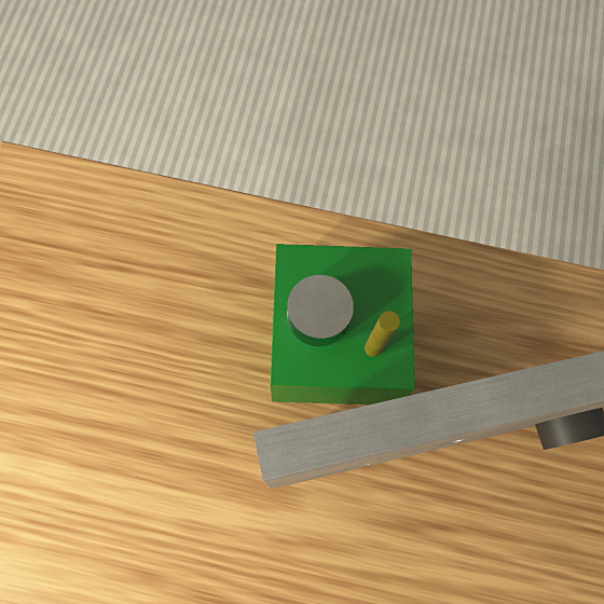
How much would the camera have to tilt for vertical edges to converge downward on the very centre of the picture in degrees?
17 degrees

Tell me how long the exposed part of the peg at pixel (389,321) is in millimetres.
60 mm

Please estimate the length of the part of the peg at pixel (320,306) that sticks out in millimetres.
21 mm

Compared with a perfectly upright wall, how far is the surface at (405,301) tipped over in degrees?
90 degrees

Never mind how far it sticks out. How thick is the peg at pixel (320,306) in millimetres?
38 mm

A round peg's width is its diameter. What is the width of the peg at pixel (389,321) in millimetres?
11 mm

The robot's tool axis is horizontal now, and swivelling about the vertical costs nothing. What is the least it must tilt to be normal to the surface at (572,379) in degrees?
90 degrees

